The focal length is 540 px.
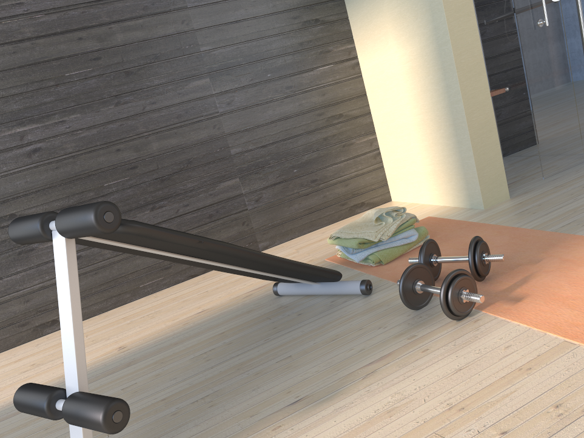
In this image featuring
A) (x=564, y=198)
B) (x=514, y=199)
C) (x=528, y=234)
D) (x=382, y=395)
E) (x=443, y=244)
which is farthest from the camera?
(x=514, y=199)

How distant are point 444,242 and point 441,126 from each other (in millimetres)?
788

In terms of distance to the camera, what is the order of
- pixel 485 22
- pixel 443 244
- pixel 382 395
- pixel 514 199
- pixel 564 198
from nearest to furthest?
pixel 382 395
pixel 443 244
pixel 564 198
pixel 514 199
pixel 485 22

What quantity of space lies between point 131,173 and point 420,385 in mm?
2121

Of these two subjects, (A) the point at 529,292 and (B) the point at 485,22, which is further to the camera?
(B) the point at 485,22

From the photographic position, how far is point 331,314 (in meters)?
2.17

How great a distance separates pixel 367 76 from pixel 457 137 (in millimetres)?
864

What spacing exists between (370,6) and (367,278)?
1790mm

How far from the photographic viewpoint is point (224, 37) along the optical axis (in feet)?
10.5

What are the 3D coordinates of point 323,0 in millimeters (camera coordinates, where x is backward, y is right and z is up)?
(-3451, 202, 1400)

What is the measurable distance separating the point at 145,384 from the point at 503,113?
3.23 m

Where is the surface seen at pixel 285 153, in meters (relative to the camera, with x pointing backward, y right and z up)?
(-3.43, -0.04, 0.42)

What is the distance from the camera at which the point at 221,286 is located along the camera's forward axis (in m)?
2.95

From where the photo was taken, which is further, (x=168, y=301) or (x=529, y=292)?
(x=168, y=301)

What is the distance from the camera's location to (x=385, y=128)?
141 inches

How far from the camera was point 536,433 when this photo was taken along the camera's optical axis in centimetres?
122

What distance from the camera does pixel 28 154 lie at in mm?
2828

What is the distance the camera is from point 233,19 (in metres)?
3.22

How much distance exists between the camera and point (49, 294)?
2929 millimetres

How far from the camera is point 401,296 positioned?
195 cm

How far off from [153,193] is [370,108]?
1564 millimetres

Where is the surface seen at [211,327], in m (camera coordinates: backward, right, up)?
(-2.38, -0.36, -0.48)
